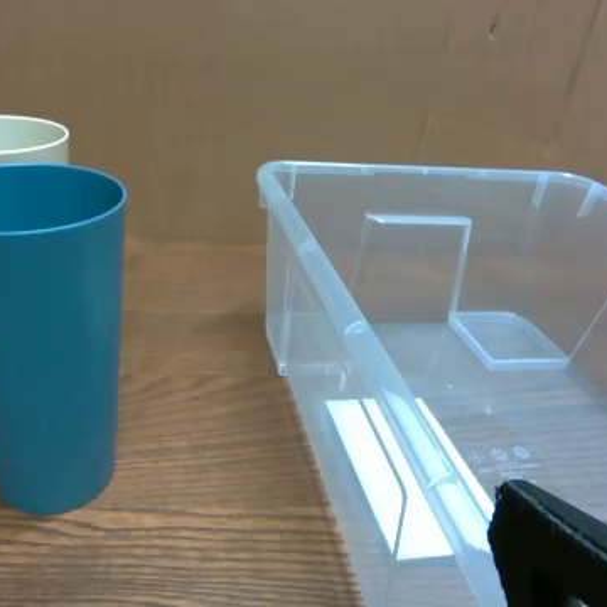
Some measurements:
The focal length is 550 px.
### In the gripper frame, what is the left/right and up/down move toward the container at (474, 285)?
The gripper should go 206 mm to the right and 114 mm down.

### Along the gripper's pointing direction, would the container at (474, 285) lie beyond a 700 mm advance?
no

